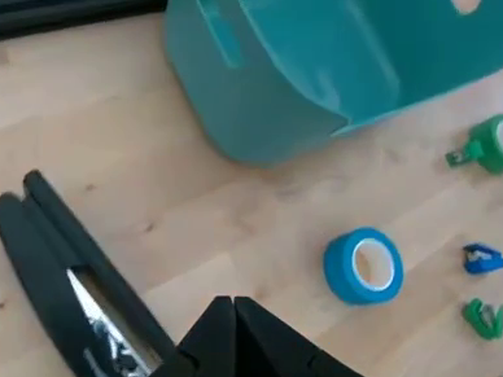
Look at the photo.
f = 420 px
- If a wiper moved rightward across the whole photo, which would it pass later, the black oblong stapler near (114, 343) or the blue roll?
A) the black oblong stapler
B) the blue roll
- B
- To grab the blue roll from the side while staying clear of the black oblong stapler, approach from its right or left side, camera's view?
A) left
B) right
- B
